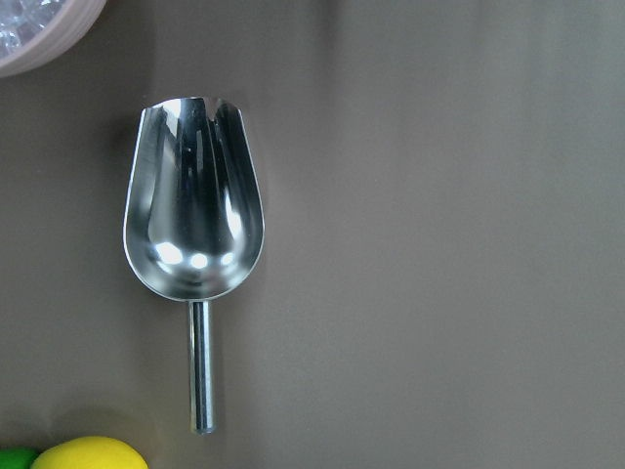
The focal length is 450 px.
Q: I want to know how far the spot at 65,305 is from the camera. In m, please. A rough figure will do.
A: 0.36m
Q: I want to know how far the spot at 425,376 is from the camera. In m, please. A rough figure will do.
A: 0.38m
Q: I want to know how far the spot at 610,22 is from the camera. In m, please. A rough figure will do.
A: 0.34m
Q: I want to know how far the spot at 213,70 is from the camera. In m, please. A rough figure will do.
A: 0.34m
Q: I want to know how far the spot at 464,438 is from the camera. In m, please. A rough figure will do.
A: 0.39m
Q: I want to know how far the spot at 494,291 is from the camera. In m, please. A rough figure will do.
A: 0.37m
